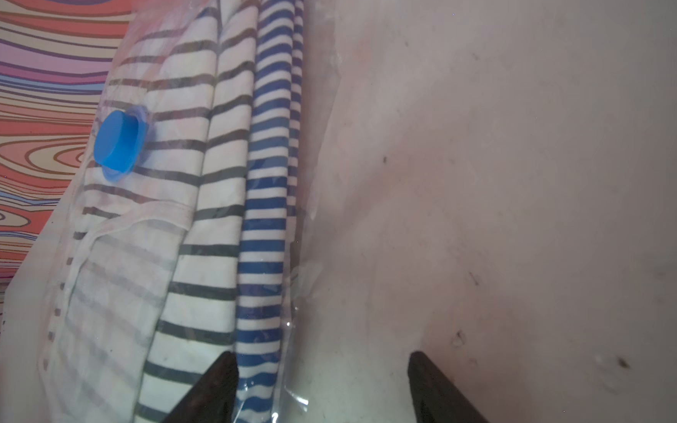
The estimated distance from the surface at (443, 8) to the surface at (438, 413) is 15.1 cm.
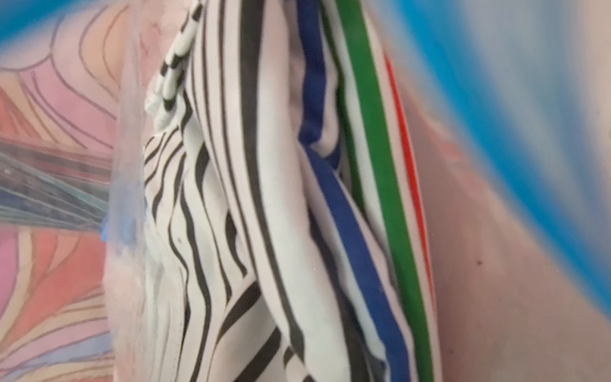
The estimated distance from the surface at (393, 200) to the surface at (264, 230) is 3.3 cm.
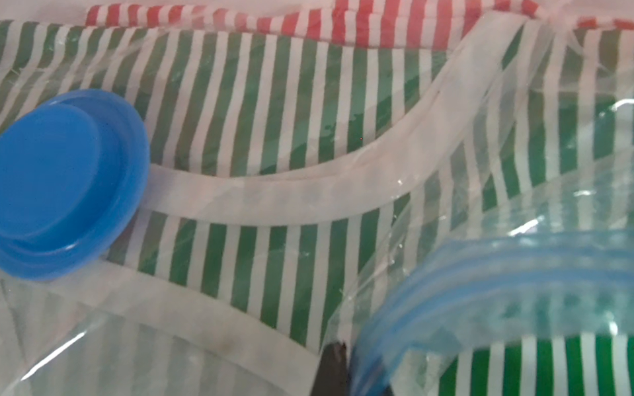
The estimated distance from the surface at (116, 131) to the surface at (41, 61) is 5.9 cm.
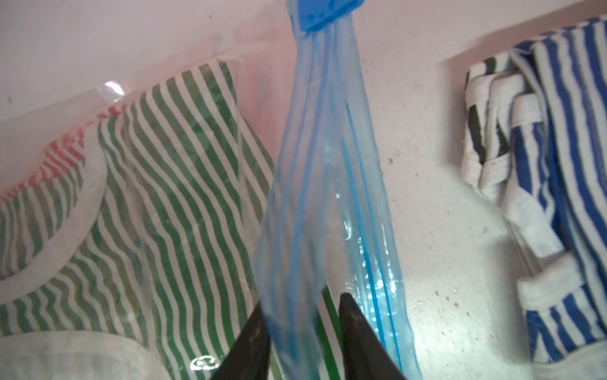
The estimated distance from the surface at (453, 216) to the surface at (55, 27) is 33.5 cm.
